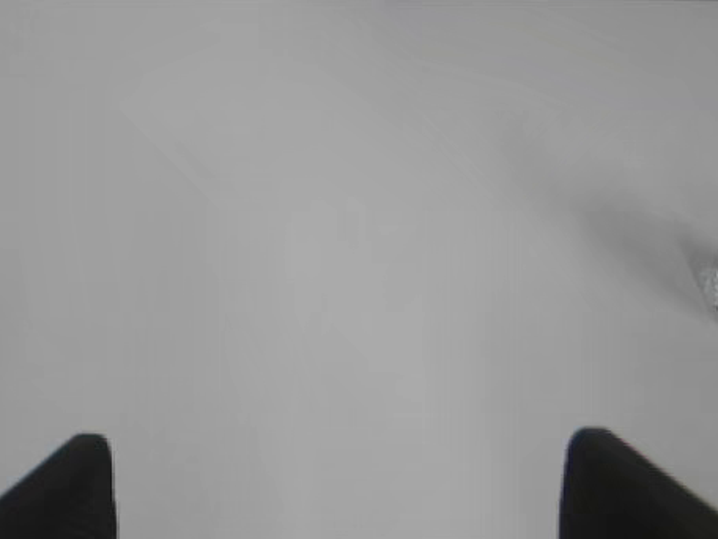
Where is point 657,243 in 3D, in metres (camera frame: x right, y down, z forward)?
(0.182, -0.016, 0.482)

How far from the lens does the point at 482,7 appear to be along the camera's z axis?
65.8 cm

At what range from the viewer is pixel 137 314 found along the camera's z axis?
1.363 feet

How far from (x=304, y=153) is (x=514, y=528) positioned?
0.901ft

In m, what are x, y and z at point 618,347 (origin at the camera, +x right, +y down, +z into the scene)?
(0.140, 0.042, 0.426)

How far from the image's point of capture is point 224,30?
1.999ft

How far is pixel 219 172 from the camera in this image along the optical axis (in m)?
0.497

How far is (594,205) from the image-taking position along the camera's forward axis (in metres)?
0.502

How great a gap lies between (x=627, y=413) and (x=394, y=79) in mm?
302

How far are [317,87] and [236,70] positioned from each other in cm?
6.3

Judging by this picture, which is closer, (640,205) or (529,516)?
(529,516)

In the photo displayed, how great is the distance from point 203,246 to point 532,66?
30.6 centimetres

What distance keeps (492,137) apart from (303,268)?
7.09 inches

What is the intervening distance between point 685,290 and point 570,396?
11.0 cm

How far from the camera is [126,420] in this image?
0.373 metres

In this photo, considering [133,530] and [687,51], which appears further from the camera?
[687,51]

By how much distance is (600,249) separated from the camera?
0.475 meters

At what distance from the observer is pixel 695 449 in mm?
387

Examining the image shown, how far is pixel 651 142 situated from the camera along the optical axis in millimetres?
549

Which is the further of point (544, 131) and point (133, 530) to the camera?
point (544, 131)

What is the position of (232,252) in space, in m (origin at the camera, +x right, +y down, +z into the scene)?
(-0.075, -0.010, 0.451)
